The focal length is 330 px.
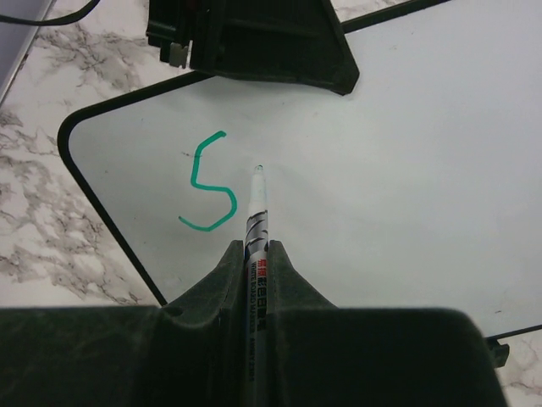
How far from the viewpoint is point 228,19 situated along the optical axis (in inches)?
5.31

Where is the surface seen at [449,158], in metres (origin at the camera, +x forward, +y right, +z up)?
(0.209, 0.112, 0.029)

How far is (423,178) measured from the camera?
0.705 feet

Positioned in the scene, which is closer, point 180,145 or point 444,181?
point 180,145

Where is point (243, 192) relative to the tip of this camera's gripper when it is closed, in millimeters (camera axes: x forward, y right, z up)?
(59, -13, 27)

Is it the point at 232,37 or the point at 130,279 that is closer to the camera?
the point at 232,37

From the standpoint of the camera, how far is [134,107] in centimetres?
17.7

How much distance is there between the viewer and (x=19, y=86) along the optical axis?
43.6 centimetres

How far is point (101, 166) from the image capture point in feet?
0.626

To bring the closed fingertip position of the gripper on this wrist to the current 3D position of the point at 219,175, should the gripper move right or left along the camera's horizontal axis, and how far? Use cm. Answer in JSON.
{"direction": "left", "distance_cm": 2.6}

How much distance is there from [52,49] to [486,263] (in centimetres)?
55.6

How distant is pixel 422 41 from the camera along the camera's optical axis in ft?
0.562

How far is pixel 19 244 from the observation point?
1.330 ft

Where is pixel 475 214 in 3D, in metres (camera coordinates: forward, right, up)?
(0.235, 0.144, -0.007)

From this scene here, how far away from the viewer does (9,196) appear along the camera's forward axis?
41.6cm

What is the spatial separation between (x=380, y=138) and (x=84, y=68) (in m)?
0.408

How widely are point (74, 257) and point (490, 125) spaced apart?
43.3cm

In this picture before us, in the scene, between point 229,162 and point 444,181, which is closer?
point 229,162

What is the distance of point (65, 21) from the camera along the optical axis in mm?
443

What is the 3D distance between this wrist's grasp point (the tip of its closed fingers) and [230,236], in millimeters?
78

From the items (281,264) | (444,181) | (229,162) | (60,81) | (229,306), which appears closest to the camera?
(229,306)

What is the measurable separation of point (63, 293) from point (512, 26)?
478 mm

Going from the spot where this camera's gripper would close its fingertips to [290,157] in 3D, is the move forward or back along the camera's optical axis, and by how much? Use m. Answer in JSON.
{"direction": "forward", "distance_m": 0.050}

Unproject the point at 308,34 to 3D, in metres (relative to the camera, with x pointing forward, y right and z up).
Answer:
(0.151, 0.016, 0.078)

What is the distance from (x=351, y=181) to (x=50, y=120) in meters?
0.408

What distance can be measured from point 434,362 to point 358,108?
17.3 cm

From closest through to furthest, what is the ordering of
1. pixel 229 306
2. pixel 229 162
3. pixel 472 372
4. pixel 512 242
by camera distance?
pixel 472 372, pixel 229 306, pixel 229 162, pixel 512 242
